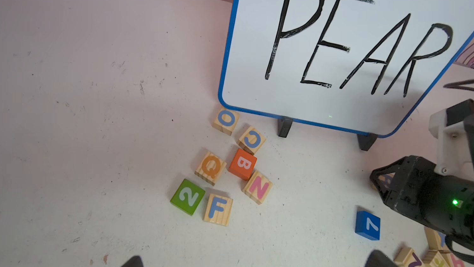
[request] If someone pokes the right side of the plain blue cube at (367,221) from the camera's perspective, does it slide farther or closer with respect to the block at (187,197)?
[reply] Closer
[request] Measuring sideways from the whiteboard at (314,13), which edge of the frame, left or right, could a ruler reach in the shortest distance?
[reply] Right
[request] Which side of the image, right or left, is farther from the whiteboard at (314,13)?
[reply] Left
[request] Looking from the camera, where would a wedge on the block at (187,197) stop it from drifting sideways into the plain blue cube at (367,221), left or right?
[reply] Right
